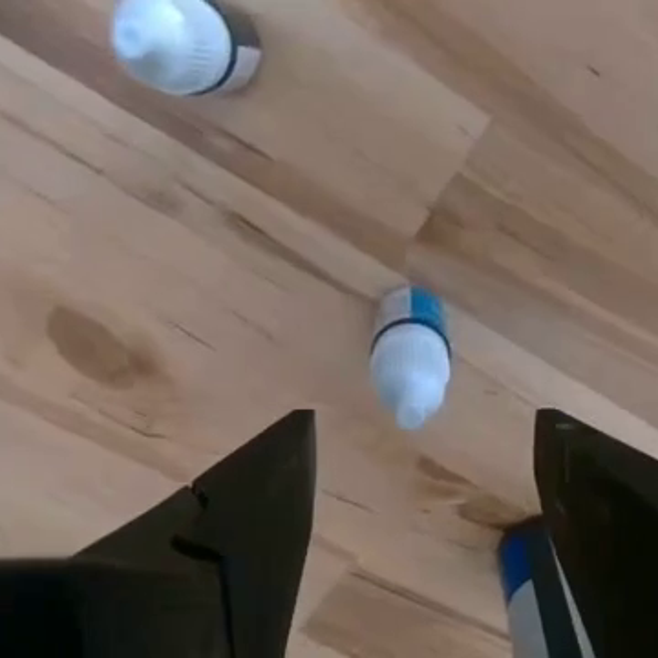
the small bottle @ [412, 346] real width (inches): 0.7
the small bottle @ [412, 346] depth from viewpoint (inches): 5.0
